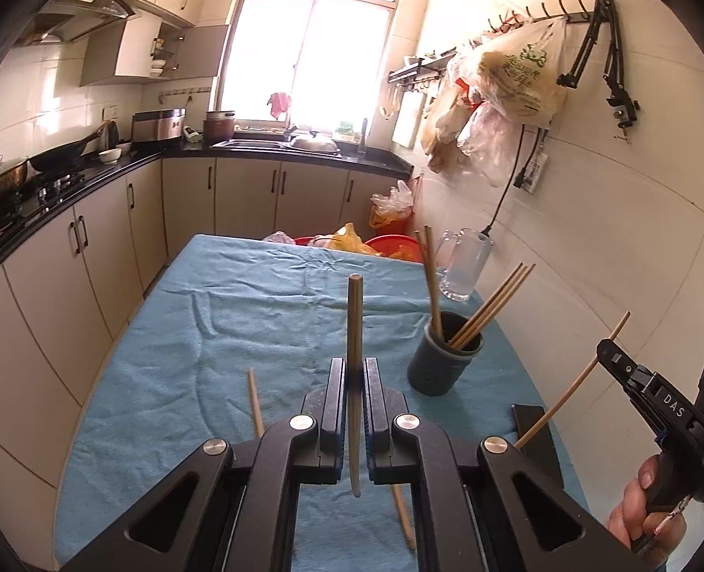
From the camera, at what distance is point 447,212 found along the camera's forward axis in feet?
3.510

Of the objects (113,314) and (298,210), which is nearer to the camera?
(113,314)

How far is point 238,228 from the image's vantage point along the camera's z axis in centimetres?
154.9

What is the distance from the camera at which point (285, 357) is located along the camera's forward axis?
0.385 meters

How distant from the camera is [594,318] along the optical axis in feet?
1.341

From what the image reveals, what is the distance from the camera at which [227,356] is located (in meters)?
0.358

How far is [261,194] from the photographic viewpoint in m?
1.455

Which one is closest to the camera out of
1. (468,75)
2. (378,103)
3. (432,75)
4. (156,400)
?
(156,400)

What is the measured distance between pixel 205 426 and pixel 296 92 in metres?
2.082

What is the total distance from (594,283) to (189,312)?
0.760 meters

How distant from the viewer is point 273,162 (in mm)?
1363

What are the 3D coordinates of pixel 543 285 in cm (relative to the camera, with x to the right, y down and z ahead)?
(46.0, -0.5, 56.7)

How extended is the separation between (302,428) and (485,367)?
1.535 ft

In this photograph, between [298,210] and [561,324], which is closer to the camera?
[561,324]

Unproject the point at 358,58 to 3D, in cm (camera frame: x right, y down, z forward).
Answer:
(4.5, -163.0, 153.6)

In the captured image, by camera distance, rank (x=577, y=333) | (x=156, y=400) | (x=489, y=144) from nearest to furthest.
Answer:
(x=156, y=400) → (x=577, y=333) → (x=489, y=144)

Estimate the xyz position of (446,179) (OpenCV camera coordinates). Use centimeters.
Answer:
(39.4, -44.9, 108.3)

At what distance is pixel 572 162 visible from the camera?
18.21 inches

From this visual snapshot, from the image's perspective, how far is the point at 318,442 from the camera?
0.070 m

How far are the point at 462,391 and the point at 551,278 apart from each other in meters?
0.379

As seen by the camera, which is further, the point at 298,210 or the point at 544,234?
the point at 298,210

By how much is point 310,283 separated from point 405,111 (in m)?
1.515

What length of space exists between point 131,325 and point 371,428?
0.444 m
